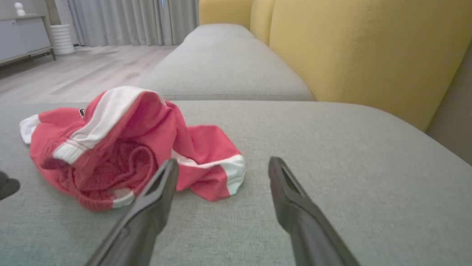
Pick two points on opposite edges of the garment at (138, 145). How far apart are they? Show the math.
Physical span ≈ 22.0 cm
Endpoints: (30, 155), (228, 138)
Span in pixels = √((228 − 30)² + (155 − 138)²) = 199 px
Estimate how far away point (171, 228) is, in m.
0.202
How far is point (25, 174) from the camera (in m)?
0.255
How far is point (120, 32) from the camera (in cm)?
339.6
